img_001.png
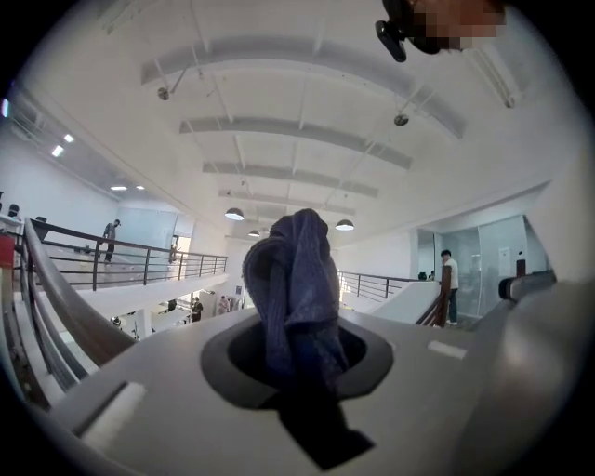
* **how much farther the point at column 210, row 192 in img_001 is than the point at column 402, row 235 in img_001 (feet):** 4.0
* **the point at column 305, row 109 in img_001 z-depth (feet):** 6.3
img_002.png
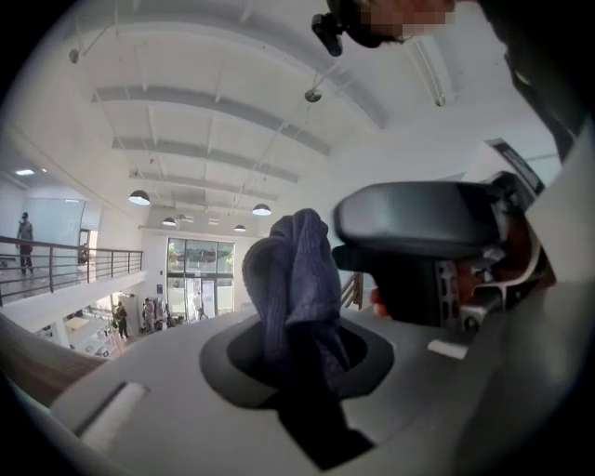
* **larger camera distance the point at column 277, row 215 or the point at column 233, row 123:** point at column 277, row 215
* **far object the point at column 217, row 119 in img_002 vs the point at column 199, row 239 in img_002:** point at column 199, row 239 in img_002
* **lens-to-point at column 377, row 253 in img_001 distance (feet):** 12.9
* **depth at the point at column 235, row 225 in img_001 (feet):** 22.4
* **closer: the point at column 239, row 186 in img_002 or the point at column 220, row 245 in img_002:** point at column 239, row 186 in img_002
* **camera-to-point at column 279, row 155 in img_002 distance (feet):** 10.6
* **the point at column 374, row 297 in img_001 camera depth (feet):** 12.4
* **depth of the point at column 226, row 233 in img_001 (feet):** 21.4
